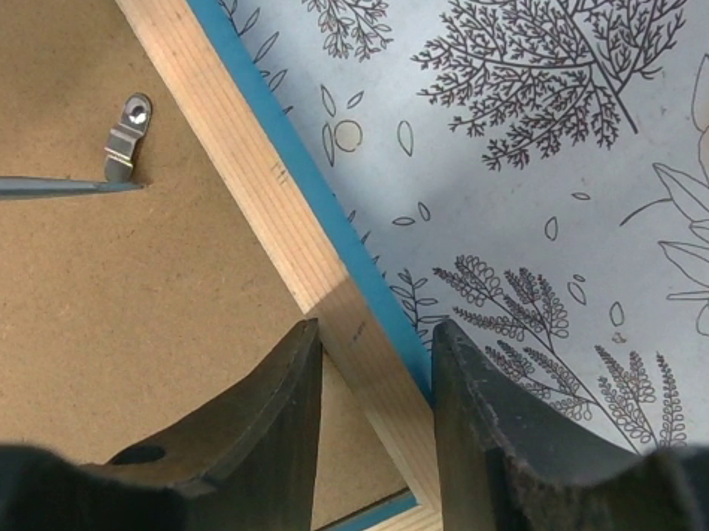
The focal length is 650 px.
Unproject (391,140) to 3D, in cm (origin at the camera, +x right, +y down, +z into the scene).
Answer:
(0.9, -3.0, 15.3)

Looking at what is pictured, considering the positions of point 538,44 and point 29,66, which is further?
point 29,66

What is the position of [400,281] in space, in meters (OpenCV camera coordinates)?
(0.011, 0.004, 0.158)

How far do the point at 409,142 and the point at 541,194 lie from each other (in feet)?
0.108

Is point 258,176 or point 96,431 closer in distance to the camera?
point 258,176

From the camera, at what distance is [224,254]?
159mm

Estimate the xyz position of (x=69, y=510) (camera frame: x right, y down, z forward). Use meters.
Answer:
(-0.016, 0.014, 0.036)

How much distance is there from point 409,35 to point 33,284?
4.55 inches

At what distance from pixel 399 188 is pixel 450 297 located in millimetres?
29

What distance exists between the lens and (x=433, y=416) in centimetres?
14.5

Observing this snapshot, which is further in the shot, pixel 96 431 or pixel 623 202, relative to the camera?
pixel 96 431

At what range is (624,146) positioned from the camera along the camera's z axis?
0.460 ft

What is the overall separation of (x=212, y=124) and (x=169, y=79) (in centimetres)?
1.4

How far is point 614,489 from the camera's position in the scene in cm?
3.7

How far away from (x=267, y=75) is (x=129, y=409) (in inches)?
3.68

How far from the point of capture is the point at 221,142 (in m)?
0.144

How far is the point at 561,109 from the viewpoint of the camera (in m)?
0.142

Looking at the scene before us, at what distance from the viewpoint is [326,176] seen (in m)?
0.158

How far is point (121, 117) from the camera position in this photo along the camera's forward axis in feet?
0.516

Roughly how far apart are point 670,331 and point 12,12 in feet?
0.575

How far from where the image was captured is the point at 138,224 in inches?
6.40
